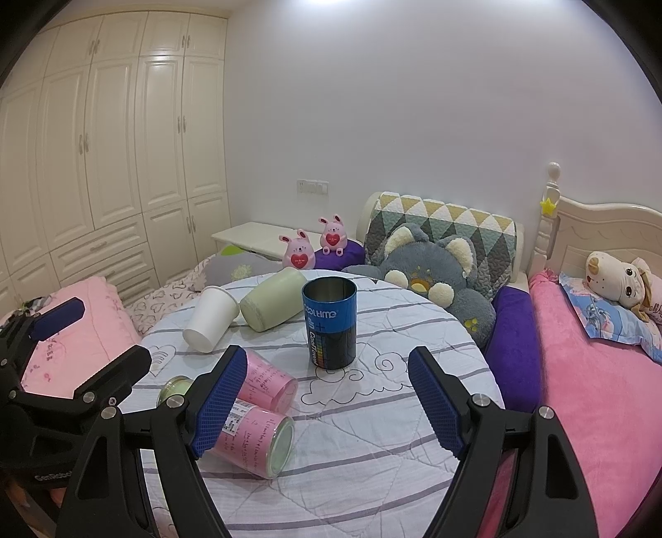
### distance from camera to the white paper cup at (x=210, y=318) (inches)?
about 13.6 in

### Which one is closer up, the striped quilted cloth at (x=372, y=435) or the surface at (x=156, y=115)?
the striped quilted cloth at (x=372, y=435)

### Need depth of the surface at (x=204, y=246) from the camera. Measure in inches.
about 78.4 in

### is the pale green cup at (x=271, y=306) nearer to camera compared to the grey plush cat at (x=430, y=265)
yes

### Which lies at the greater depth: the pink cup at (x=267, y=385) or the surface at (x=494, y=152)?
the surface at (x=494, y=152)

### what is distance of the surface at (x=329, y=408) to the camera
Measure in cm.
about 27.1 cm

